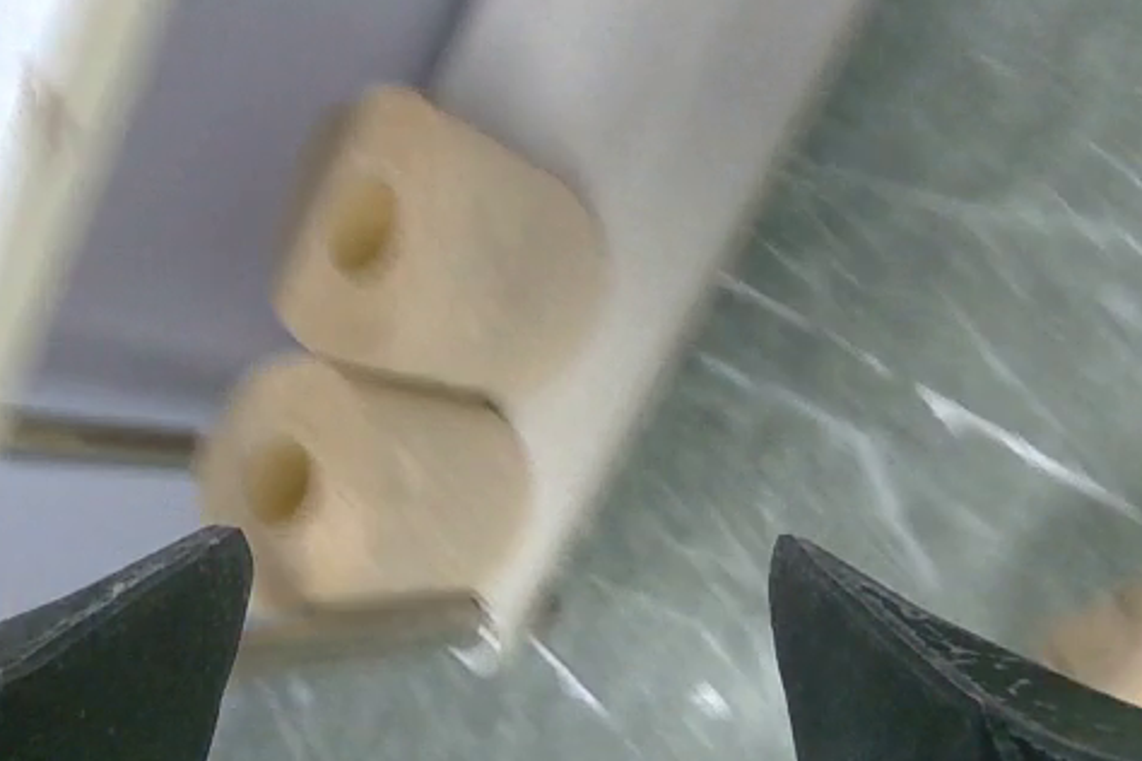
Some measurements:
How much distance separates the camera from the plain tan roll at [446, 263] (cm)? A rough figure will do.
about 37cm
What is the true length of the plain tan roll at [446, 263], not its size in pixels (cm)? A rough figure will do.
about 14cm
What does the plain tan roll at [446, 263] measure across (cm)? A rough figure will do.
about 10cm
